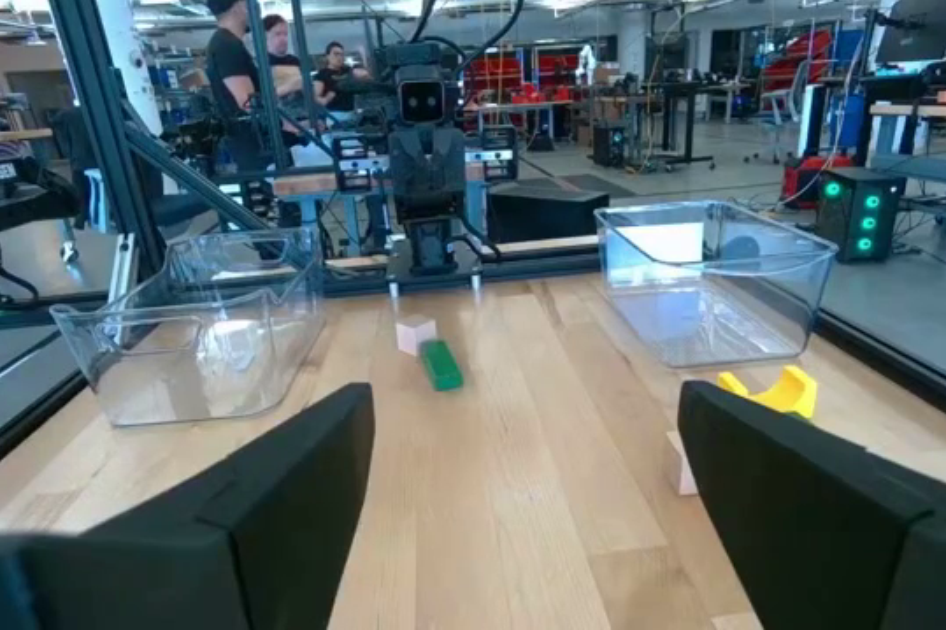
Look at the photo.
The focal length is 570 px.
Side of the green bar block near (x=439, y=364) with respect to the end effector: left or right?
left
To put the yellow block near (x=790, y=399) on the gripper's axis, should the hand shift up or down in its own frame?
down
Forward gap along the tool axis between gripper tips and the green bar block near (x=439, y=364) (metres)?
0.364
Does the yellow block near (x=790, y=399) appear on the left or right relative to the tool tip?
right
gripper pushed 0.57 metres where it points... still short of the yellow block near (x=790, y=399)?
no
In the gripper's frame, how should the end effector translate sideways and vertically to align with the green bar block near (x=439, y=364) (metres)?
0.049 to the left, 0.168 down
